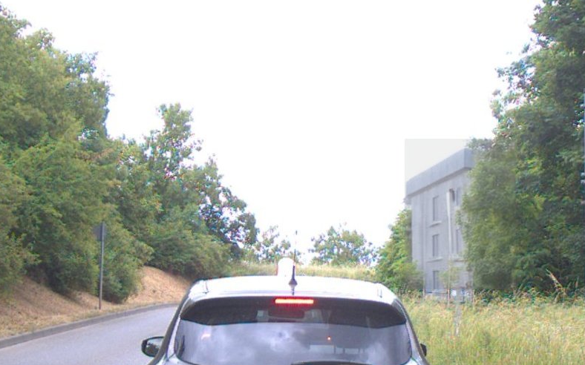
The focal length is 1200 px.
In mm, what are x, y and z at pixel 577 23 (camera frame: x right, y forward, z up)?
(7375, 31195, 3923)

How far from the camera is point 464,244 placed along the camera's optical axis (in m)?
22.1

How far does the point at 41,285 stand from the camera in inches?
1618

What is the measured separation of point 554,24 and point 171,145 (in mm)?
51528

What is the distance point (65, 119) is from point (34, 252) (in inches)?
169

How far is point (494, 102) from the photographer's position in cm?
4800

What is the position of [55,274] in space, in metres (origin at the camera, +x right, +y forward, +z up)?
(-8.30, 42.11, -3.07)

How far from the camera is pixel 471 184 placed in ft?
73.0

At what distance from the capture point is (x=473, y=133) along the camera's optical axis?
48179 millimetres

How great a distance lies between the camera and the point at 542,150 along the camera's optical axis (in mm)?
34736

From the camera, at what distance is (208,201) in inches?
3007

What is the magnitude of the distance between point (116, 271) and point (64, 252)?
13.8 metres

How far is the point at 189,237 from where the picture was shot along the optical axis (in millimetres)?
71640

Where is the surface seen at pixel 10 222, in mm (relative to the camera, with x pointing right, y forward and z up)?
(-7114, 30510, -967)

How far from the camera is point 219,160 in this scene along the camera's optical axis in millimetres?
78615
